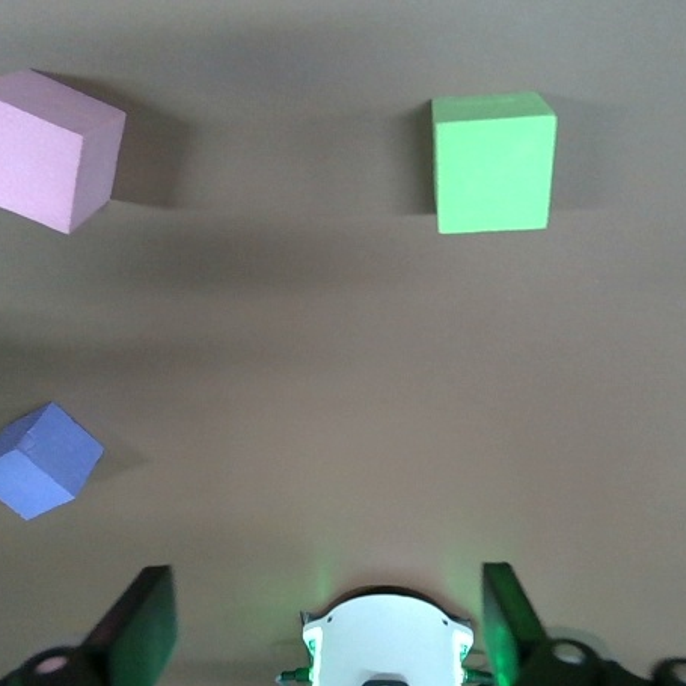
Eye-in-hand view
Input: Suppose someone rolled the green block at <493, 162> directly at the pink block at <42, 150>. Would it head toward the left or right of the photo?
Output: left
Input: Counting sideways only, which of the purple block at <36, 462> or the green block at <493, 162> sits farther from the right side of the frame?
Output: the purple block
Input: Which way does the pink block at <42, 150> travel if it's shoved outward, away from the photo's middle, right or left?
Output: left
